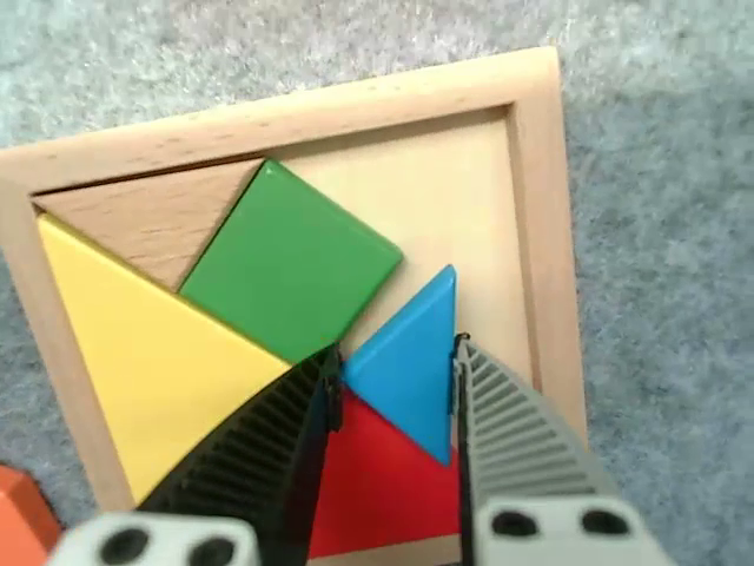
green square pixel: 289,265
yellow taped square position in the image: Not found
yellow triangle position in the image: 141,366
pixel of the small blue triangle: 412,318
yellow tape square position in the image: Not in this picture
